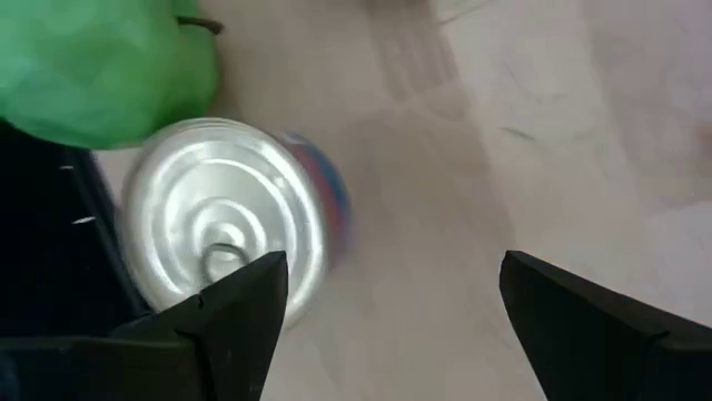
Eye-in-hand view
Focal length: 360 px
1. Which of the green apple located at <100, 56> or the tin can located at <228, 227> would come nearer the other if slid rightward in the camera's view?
the green apple
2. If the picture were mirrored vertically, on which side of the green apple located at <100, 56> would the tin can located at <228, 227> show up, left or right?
right
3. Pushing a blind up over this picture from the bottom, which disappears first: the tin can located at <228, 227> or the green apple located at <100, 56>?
the tin can
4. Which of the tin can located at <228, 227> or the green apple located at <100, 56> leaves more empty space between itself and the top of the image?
the tin can
